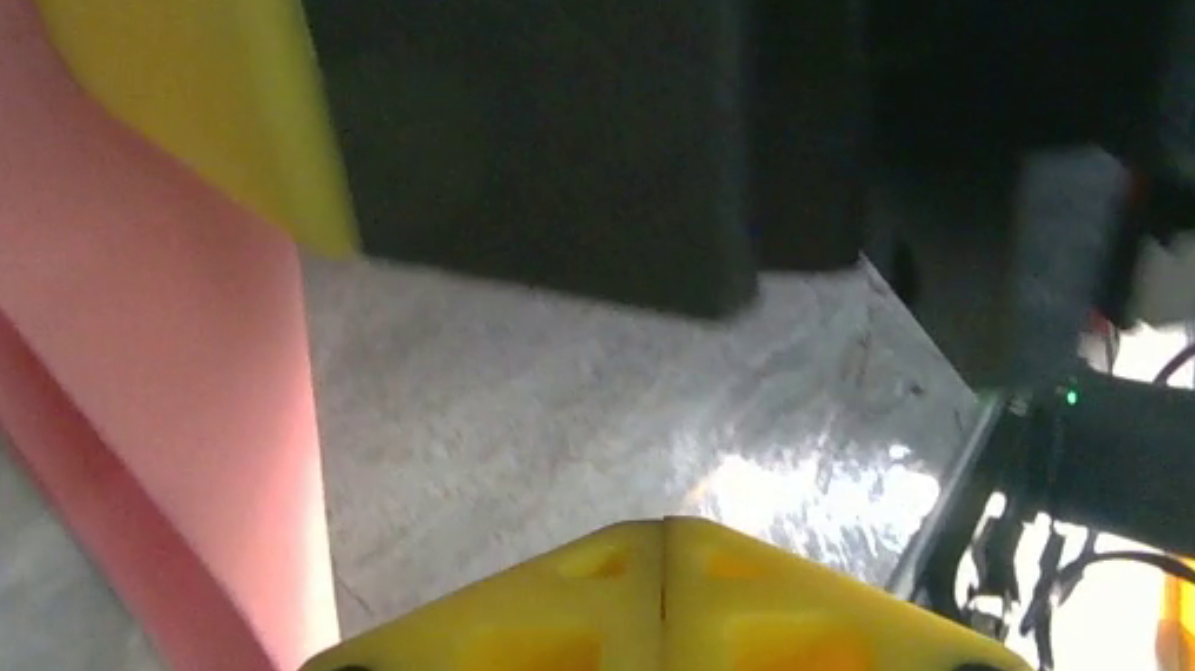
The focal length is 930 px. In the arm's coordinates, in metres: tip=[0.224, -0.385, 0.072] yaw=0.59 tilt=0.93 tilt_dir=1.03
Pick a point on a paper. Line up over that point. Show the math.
Paper: at (92, 271)
Spot straight below the gripper: (345, 450)
Error right in the image: about -0.032 m
Error up in the image: about 0.030 m
Image right, in the arm's axes = (cos(yaw), sin(yaw)) = (cos(0.59), sin(0.59)) = (0.831, 0.556)
Image up, in the arm's axes = (-sin(yaw), cos(yaw)) = (-0.556, 0.831)
Move = error right * image right + error up * image up = -0.032 * (0.831, 0.556) + 0.030 * (-0.556, 0.831) = (-0.043, 0.007) m
Goal = tip + move = (0.224, -0.385) + (-0.043, 0.007) = (0.181, -0.378) m
Distance to move = sqrt((-0.043)^2 + 0.007^2) = 0.044 m
Lined up before the move (within 0.02 m)? 0.044 >= 0.02, so no
